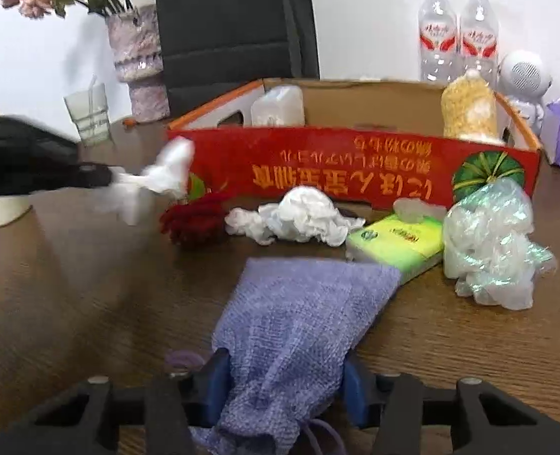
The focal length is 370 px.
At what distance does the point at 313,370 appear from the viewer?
12.3 centimetres

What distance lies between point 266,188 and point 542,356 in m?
0.26

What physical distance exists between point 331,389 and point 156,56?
689mm

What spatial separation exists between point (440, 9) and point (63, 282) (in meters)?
0.59

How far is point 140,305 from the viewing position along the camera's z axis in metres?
0.24

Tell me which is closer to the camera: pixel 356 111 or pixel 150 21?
pixel 356 111

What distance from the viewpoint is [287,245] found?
0.27 m

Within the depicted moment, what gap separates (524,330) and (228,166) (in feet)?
0.90

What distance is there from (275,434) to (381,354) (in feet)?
0.31

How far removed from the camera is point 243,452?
11.0 centimetres

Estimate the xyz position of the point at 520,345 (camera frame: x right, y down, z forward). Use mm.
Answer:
(136, 63, 171)

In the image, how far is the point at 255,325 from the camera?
13.4 centimetres

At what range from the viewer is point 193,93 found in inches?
24.51

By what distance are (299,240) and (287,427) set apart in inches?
6.48

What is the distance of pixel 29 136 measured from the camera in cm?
17.3

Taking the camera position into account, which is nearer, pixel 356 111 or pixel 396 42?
pixel 356 111

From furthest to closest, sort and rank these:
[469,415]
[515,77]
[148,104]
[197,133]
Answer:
[148,104]
[515,77]
[197,133]
[469,415]

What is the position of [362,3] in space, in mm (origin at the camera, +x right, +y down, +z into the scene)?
(135, -382, 534)

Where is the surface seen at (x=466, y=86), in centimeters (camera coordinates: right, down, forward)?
(17.2, -13.6, 29.9)

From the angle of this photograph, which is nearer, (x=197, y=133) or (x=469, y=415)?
(x=469, y=415)

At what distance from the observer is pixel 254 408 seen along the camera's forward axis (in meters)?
0.11

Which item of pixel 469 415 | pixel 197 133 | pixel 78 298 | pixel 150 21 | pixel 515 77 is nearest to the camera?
pixel 469 415

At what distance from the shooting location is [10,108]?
1.06 meters
